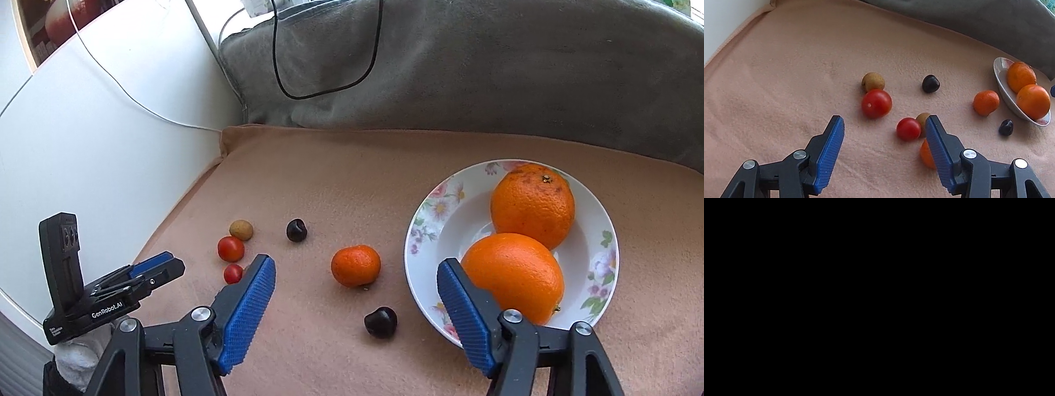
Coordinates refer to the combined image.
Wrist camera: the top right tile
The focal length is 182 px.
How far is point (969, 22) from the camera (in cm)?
34.6
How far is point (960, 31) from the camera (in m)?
0.37
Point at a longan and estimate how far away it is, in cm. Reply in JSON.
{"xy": [873, 82], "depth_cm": 20.3}
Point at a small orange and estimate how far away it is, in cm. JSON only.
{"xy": [926, 155], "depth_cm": 15.8}
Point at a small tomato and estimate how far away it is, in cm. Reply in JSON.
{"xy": [908, 128], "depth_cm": 17.4}
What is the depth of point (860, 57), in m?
0.26
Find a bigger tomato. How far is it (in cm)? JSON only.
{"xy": [877, 104], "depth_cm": 18.3}
